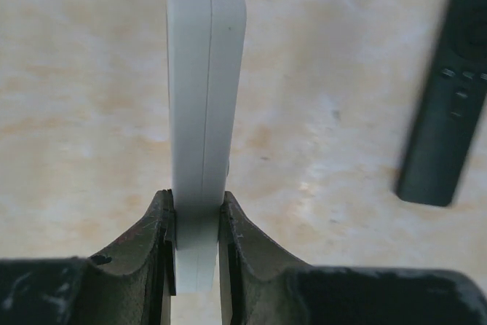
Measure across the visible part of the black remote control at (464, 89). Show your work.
Physical size ≈ 3.8 cm
Opposite edges: (427, 79), (485, 96)
Size in pixels = √((485 - 427)² + (96 - 79)²) = 60 px
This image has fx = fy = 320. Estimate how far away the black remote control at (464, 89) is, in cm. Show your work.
Distance from the camera = focal length · physical size / size in pixels = 320 · 3.8 / 60 = 20.3 cm
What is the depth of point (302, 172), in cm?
23.7
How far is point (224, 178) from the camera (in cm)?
11.2
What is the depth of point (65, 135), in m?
0.247
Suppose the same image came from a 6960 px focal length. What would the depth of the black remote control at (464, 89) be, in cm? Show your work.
Distance from the camera = focal length · physical size / size in pixels = 6960 · 3.8 / 60 = 440.8 cm
